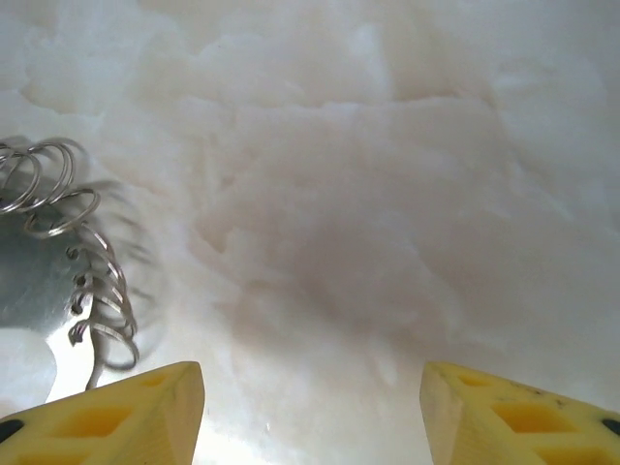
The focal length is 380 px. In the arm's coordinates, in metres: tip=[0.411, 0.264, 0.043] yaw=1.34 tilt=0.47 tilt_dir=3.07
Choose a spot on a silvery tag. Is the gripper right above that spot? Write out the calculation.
Silvery tag: at (42, 275)
Spot straight below the gripper: (319, 345)
Gap right in the picture ≈ -0.095 m
Gap up in the picture ≈ 0.023 m
Picture right, in the arm's axes = (cos(yaw), sin(yaw)) = (cos(1.34), sin(1.34)) = (0.229, 0.973)
Picture up, in the arm's axes = (-sin(yaw), cos(yaw)) = (-0.973, 0.229)
Move = gap right × picture right + gap up × picture up = -0.095 × (0.229, 0.973) + 0.023 × (-0.973, 0.229) = (-0.044, -0.087) m
Target = tip + move = (0.411, 0.264) + (-0.044, -0.087) = (0.367, 0.177) m
Length of the move = √((-0.044)² + (-0.087)²) = 0.097 m
Lined up (within 0.02 m)? 0.097 ≥ 0.02, so no
